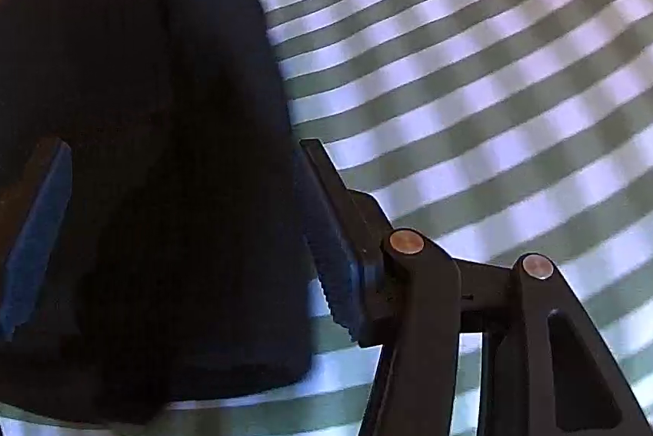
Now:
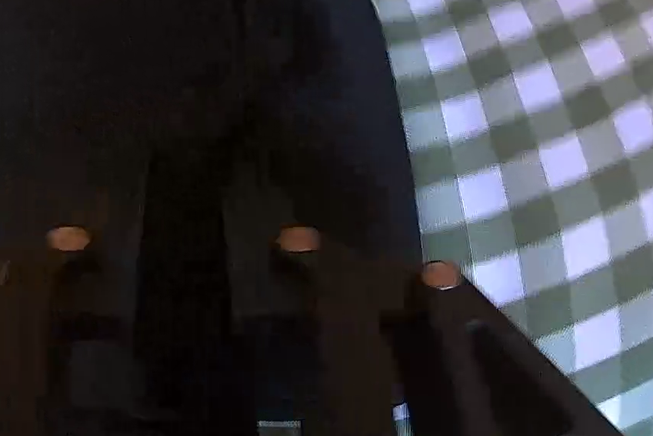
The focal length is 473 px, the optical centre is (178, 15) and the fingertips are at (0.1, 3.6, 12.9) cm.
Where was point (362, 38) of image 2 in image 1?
[270, 90]
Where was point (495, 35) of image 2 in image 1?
[388, 84]
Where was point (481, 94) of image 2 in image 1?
[371, 133]
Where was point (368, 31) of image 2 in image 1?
[273, 87]
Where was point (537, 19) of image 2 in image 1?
[424, 69]
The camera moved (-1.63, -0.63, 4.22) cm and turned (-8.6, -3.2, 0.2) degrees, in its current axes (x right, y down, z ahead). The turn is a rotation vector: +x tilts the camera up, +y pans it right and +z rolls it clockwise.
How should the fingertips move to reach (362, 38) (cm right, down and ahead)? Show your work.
Same point in image 1: (270, 90)
Lens distortion: too large to triangulate
Estimated depth ≈ 17.0 cm
Right of the camera ≈ 7.0 cm
Down from the camera ≈ 0.9 cm
From the fingertips = (right, down, depth) - fingertips = (7.0, 0.9, 17.0) - (0.1, 3.6, 12.9) = (6.9, -2.7, 4.1) cm
If I closed now, would that point be between the fingertips? no
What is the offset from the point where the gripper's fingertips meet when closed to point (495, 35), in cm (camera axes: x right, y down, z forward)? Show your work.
Same point in image 1: (388, 84)
Lens distortion: too large to triangulate
Estimated depth ≈ 15.3 cm
Right of the camera ≈ 12.3 cm
Down from the camera ≈ 0.8 cm
From the fingertips = (right, down, depth) - fingertips = (12.3, 0.8, 15.3) - (0.1, 3.6, 12.9) = (12.2, -2.8, 2.4) cm
If I closed now, would that point be between the fingertips? no
